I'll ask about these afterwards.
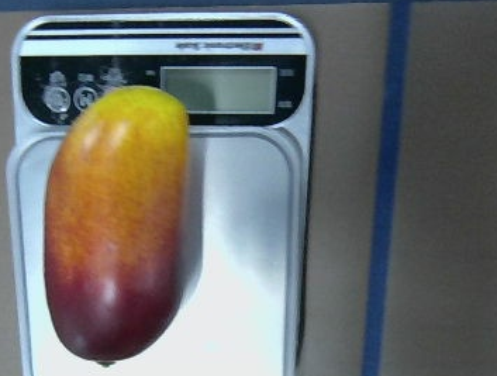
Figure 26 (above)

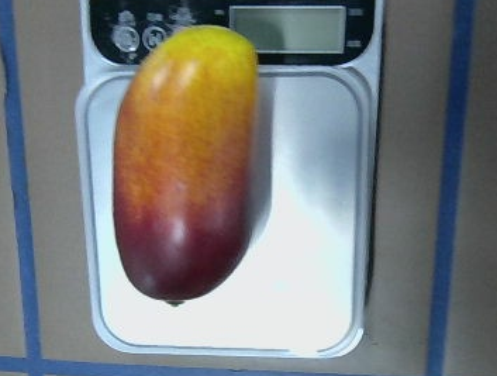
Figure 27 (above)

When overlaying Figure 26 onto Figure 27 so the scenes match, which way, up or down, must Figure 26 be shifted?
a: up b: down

a

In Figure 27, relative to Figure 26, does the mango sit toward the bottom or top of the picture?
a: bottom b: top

b

